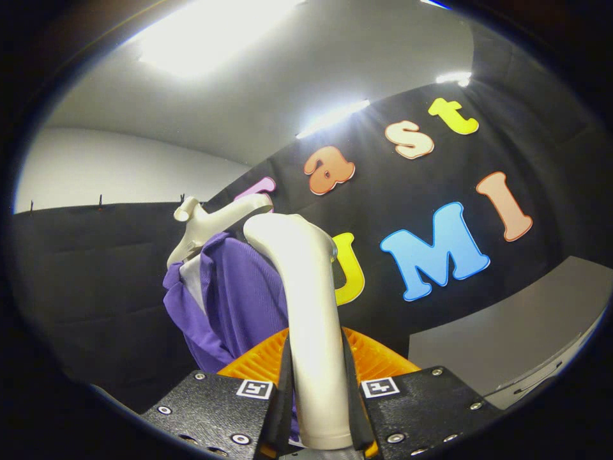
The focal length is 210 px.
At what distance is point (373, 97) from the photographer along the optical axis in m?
1.749

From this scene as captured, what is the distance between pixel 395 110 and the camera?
0.712 m

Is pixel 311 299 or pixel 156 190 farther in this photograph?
pixel 156 190

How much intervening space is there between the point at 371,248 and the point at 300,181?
47.8 cm

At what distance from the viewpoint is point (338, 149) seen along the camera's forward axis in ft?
2.811

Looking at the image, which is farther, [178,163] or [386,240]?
[178,163]

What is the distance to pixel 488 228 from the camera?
50.6 centimetres

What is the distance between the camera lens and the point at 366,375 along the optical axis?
0.217ft

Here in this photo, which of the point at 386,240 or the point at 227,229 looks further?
the point at 386,240

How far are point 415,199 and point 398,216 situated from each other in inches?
3.90

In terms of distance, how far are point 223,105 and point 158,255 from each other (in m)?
1.572

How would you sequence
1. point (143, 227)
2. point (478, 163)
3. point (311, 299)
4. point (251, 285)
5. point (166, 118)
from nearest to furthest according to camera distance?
1. point (311, 299)
2. point (251, 285)
3. point (478, 163)
4. point (143, 227)
5. point (166, 118)

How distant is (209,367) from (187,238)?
327 mm

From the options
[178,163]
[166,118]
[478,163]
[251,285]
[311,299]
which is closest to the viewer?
[311,299]

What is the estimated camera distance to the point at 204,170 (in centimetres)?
189.2

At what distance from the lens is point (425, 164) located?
0.652 meters

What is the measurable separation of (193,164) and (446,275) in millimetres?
2269

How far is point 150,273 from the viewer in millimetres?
741

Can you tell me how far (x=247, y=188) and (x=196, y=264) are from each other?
2.556 feet

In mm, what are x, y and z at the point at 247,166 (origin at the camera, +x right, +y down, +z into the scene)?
(-792, -968, 2545)

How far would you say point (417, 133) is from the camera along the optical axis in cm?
66.5

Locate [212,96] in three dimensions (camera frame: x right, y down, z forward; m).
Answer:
(-0.838, -1.331, 1.258)

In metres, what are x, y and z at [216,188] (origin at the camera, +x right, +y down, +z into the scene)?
(-0.920, -0.490, 1.926)
